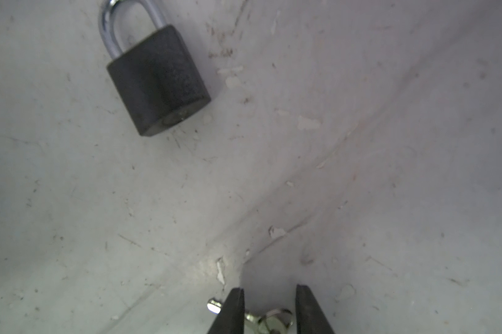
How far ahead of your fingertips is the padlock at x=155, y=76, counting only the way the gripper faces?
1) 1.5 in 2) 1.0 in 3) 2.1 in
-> 2) 1.0 in
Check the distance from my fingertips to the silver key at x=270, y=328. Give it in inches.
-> 0.7 in
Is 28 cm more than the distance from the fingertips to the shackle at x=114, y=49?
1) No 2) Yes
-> 2) Yes
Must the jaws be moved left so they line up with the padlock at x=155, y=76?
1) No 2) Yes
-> 2) Yes
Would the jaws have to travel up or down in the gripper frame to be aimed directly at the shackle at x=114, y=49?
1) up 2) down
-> 1) up
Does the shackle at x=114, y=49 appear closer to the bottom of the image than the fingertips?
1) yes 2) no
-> 2) no
